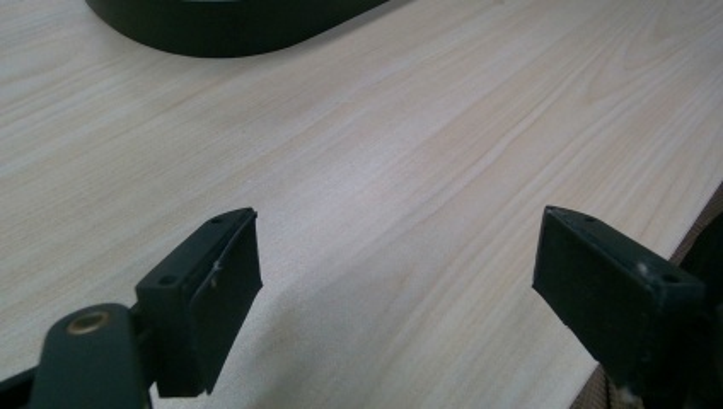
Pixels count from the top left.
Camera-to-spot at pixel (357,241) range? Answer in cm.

14.5 cm

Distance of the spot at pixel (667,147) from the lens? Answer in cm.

18.4 cm

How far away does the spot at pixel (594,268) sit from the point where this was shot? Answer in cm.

7.5 cm

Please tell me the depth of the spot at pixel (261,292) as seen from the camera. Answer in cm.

13.3 cm

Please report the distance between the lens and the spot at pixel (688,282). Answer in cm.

6.2 cm

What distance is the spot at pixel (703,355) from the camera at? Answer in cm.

6.0 cm

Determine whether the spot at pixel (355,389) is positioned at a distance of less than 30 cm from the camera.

yes

